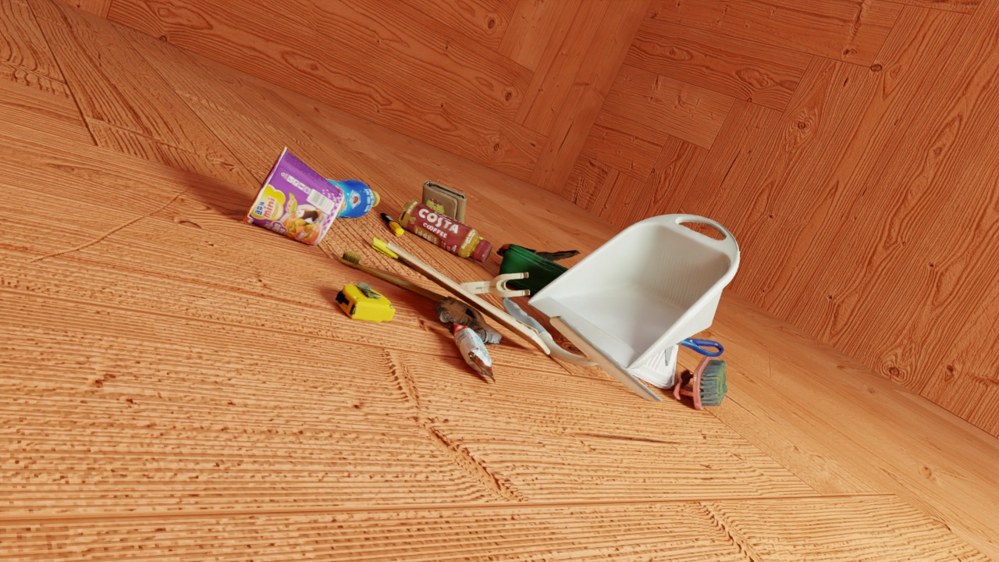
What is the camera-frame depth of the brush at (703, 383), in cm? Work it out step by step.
Opposite edges: (673, 389), (727, 389)
True span parallel to the image plane ~ 8.1 cm
Span in the image = 727 - 673 = 54 px
Focal length ~ 720 px
Depth = focal length * true span / span in the image = 720 * 8.1 / 54 = 108.0 cm
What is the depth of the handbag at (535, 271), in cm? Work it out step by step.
Opposite edges: (500, 248), (558, 277)
True span parallel to the image plane ~ 11.6 cm
Span in the image = sqrt((558 - 500)**2 + (277 - 248)**2) = 65 px
Depth = focal length * true span / span in the image = 720 * 11.6 / 65 = 128.5 cm
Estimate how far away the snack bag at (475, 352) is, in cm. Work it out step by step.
Opposite edges: (465, 326), (493, 382)
True span parallel to the image plane ~ 7.0 cm
Span in the image = sqrt((493 - 465)**2 + (382 - 326)**2) = 63 px
Depth = focal length * true span / span in the image = 720 * 7.0 / 63 = 80.0 cm
